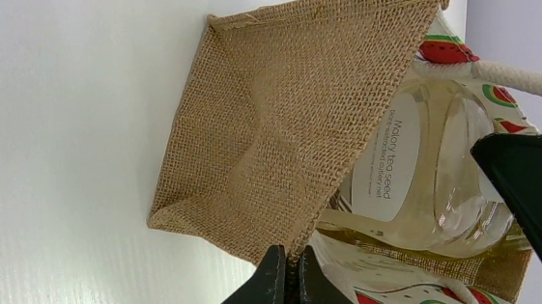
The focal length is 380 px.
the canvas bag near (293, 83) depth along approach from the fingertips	6.8 cm
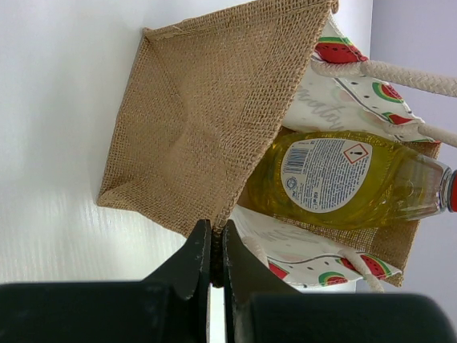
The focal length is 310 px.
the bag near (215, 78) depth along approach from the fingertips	6.8 cm
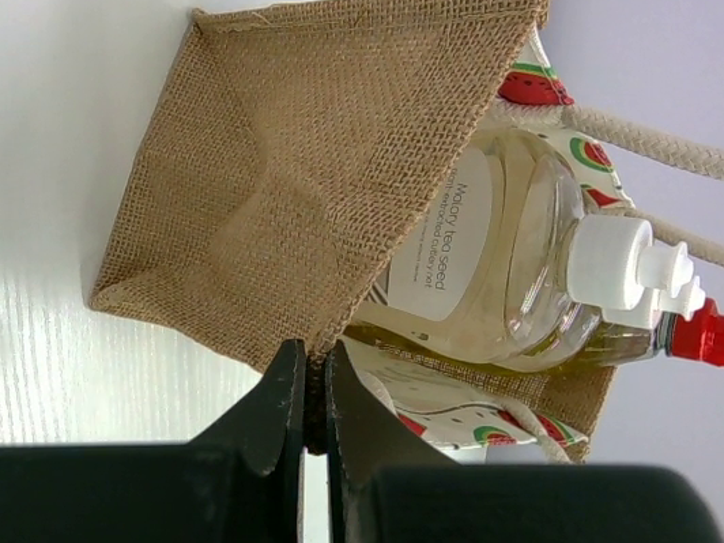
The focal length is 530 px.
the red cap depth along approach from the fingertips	5.5 cm
